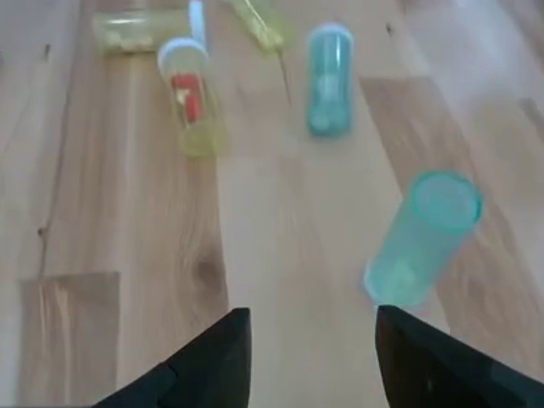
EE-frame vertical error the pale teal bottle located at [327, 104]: up: 0.048 metres
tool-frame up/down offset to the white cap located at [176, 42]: up: 0.079 metres
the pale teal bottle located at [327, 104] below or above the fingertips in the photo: above
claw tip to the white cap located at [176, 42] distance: 0.184 metres
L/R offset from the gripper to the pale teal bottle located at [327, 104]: right: 0.014 metres
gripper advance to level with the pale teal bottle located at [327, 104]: 0.140 metres
